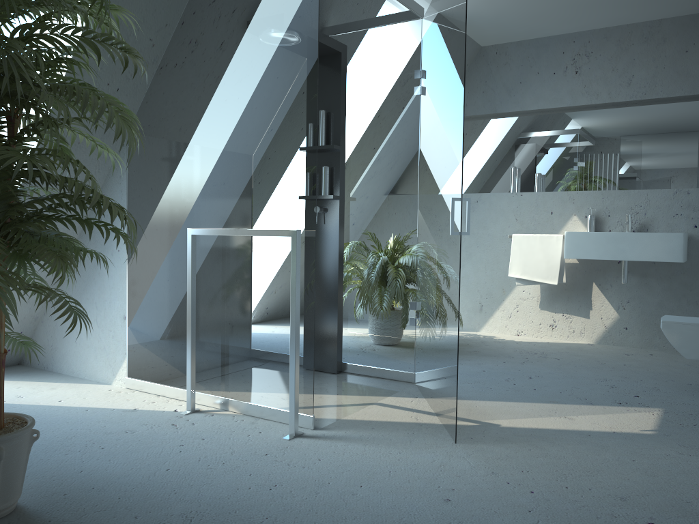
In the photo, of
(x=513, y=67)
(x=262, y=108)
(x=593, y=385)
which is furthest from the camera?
(x=513, y=67)

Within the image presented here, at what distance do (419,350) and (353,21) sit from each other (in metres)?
1.97

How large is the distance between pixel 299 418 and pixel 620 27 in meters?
3.98

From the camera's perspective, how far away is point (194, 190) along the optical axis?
9.65 feet

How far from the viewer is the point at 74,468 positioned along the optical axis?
7.04 ft

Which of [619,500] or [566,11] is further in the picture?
[566,11]

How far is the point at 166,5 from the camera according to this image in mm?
2870

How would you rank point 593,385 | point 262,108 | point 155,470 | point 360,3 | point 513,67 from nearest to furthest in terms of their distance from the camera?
point 155,470 → point 262,108 → point 593,385 → point 360,3 → point 513,67

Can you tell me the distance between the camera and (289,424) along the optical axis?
8.25 ft

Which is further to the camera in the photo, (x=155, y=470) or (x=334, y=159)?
(x=334, y=159)

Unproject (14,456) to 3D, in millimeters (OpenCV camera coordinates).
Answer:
(-976, 566, 1764)

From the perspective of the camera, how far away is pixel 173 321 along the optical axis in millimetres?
3048

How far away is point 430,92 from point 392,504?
80.7 inches

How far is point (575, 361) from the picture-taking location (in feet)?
13.6

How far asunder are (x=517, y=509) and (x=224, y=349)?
153 cm

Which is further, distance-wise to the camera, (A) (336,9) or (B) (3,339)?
(A) (336,9)

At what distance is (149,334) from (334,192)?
4.38 ft

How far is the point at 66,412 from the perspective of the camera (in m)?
2.81

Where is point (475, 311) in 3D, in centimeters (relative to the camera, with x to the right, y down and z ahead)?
(112, 44, 538)

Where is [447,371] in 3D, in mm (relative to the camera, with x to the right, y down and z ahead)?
(425, 475, 2625)

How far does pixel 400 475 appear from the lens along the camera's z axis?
7.00 ft

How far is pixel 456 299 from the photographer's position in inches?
97.6

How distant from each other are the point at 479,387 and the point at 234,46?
2.19m
